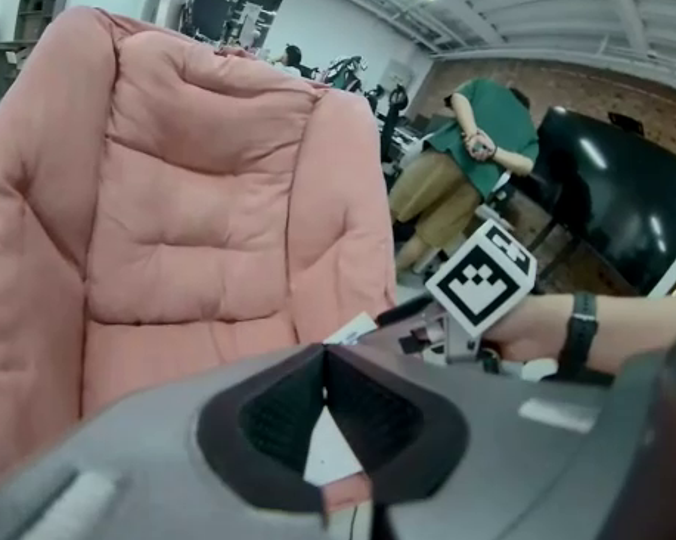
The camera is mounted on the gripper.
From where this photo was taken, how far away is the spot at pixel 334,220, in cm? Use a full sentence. Along the camera's viewing axis, the spot at pixel 334,220 is 39.1 cm out.
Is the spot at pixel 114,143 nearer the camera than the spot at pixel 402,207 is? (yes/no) Yes.
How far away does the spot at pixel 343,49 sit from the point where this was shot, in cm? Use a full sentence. The spot at pixel 343,49 has a depth from the camera of 266.3 cm.
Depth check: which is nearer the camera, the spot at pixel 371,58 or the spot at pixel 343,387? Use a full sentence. Of the spot at pixel 371,58 and the spot at pixel 343,387, nearest the camera position is the spot at pixel 343,387.
